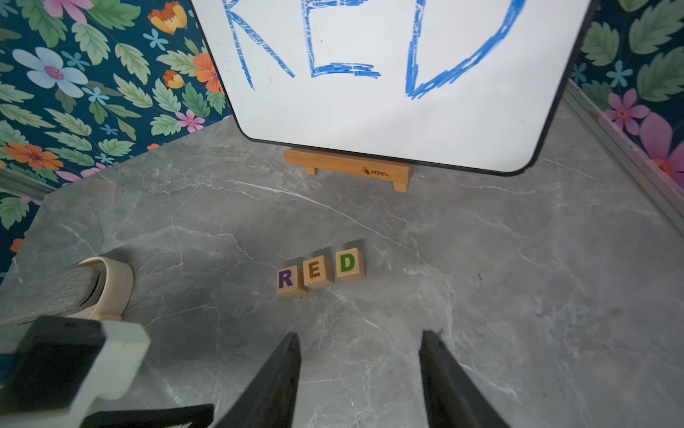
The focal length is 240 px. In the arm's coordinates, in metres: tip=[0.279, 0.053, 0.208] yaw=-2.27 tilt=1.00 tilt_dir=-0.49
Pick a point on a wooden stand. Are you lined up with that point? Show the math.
Wooden stand: pixel (383, 170)
Where the gripper would land if it went straight down: (409, 348)
Offset right in the picture ≈ -0.007 m
Offset up in the picture ≈ 0.187 m
Picture right, in the arm's axes = (cos(yaw), sin(yaw)) = (cos(-2.27), sin(-2.27)) = (-0.644, -0.765)
Picture up, in the arm's axes = (-sin(yaw), cos(yaw)) = (0.765, -0.644)
Move = offset right × picture right + offset up × picture up = -0.007 × (-0.644, -0.765) + 0.187 × (0.765, -0.644) = (0.148, -0.115) m
New position = tip + move = (0.279, 0.053) + (0.148, -0.115) = (0.427, -0.062) m
Distance to move = √(0.148² + (-0.115)²) = 0.187 m
Lined up (within 0.02 m)? 0.187 ≥ 0.02, so no
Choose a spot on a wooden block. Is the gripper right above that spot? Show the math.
Wooden block: pixel (350, 268)
Where the gripper would land if it went straight down: (409, 348)
Offset right in the picture ≈ -0.059 m
Offset up in the picture ≈ 0.080 m
Picture right, in the arm's axes = (cos(yaw), sin(yaw)) = (cos(-2.27), sin(-2.27)) = (-0.644, -0.765)
Picture up, in the arm's axes = (-sin(yaw), cos(yaw)) = (0.765, -0.644)
Move = offset right × picture right + offset up × picture up = -0.059 × (-0.644, -0.765) + 0.080 × (0.765, -0.644) = (0.099, -0.006) m
New position = tip + move = (0.279, 0.053) + (0.099, -0.006) = (0.378, 0.047) m
Distance to move = √(0.099² + (-0.006)²) = 0.099 m
Lined up (within 0.02 m)? 0.099 ≥ 0.02, so no
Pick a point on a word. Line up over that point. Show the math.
Word: pixel (355, 69)
Where the gripper would land if it went straight down: (409, 348)
Offset right in the picture ≈ -0.017 m
Offset up in the picture ≈ 0.253 m
Picture right, in the arm's axes = (cos(yaw), sin(yaw)) = (cos(-2.27), sin(-2.27)) = (-0.644, -0.765)
Picture up, in the arm's axes = (-sin(yaw), cos(yaw)) = (0.765, -0.644)
Move = offset right × picture right + offset up × picture up = -0.017 × (-0.644, -0.765) + 0.253 × (0.765, -0.644) = (0.204, -0.150) m
New position = tip + move = (0.279, 0.053) + (0.204, -0.150) = (0.483, -0.097) m
Distance to move = √(0.204² + (-0.150)²) = 0.253 m
Already lined up (within 0.02 m)? 0.253 ≥ 0.02, so no
